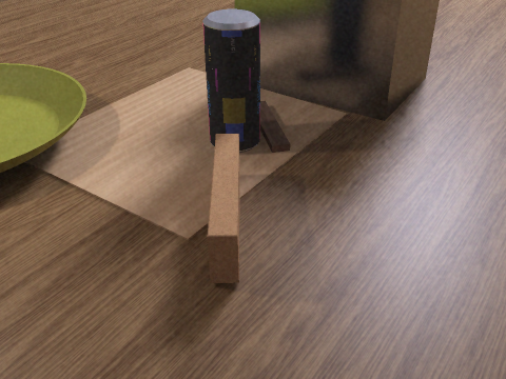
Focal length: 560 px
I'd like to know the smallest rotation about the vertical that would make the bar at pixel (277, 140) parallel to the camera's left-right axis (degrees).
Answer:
77°
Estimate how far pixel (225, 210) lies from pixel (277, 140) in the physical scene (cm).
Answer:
18 cm
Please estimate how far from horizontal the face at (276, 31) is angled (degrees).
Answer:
90°
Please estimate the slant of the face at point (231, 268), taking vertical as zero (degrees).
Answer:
0°
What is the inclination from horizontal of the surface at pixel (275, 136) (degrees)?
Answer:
0°
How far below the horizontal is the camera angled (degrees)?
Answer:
34°
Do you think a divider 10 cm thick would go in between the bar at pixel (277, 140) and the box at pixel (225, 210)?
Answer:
no
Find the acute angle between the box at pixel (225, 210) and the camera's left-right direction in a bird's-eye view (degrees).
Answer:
89°
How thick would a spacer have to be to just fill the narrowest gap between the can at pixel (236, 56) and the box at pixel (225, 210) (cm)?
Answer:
4 cm
